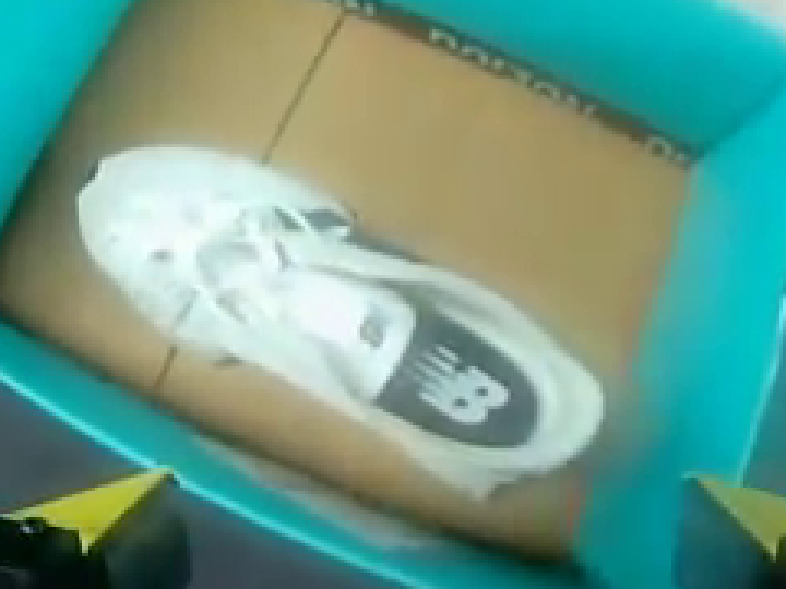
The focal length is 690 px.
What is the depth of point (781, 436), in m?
0.402
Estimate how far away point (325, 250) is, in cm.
31.4
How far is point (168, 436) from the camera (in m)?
0.297
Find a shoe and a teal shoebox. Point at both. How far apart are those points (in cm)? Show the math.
Shoe: at (234, 256), depth ≈ 30.9 cm
Teal shoebox: at (581, 14), depth ≈ 35.1 cm
Gap across the image ≈ 21.2 cm
Depth gap = 35.1 − 30.9 = 4.2 cm
Total distance = √(gap across the image² + depth gap²) = √(21.2² + 4.2²) = 21.6 cm
